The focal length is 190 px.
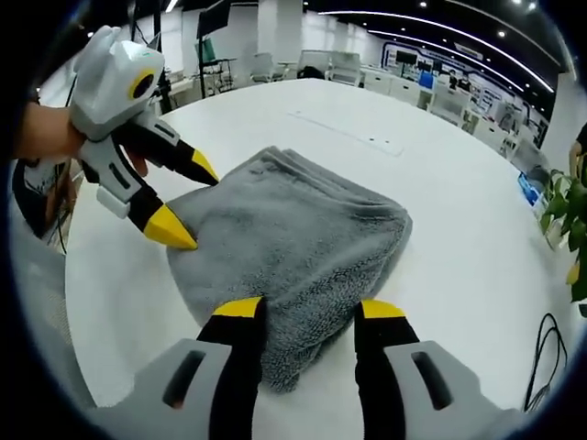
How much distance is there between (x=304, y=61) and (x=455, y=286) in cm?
302.4

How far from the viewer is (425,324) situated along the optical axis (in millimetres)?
124

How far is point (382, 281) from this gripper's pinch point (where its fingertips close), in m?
0.065

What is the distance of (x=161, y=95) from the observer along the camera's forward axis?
590 mm

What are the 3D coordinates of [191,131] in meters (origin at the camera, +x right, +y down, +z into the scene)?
(-0.265, -0.196, 0.375)

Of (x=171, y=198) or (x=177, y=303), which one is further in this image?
(x=171, y=198)

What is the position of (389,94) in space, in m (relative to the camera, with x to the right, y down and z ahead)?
(1.109, -1.544, 1.985)

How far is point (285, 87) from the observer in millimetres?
689

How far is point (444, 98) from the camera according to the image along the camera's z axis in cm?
155.3

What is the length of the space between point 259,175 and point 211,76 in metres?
2.298

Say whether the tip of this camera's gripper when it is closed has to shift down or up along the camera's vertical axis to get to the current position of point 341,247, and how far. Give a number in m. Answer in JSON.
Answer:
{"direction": "up", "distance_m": 0.033}

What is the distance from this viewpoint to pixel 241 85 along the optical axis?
8.140ft

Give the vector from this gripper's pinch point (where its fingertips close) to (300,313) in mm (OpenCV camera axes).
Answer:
(-13, 1, -27)

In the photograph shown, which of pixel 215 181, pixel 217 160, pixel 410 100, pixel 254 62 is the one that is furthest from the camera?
pixel 254 62

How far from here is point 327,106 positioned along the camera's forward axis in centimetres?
48.4

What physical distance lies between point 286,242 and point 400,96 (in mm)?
2618

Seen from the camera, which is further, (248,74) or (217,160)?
(248,74)

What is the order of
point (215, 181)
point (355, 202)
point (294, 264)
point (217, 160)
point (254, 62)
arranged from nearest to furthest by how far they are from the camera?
point (294, 264) < point (355, 202) < point (215, 181) < point (217, 160) < point (254, 62)

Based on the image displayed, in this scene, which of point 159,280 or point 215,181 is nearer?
point 159,280

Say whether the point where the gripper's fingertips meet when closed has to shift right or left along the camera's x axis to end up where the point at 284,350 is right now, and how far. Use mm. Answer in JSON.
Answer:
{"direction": "left", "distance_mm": 22}

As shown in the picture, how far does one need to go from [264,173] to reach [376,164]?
17.8cm

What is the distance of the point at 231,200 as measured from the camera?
0.170m

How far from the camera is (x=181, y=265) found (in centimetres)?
13.7

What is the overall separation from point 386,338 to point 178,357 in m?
0.083

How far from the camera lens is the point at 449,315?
12.5 centimetres

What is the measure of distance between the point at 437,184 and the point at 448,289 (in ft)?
0.600

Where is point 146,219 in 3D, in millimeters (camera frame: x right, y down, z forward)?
(-119, 4, 112)
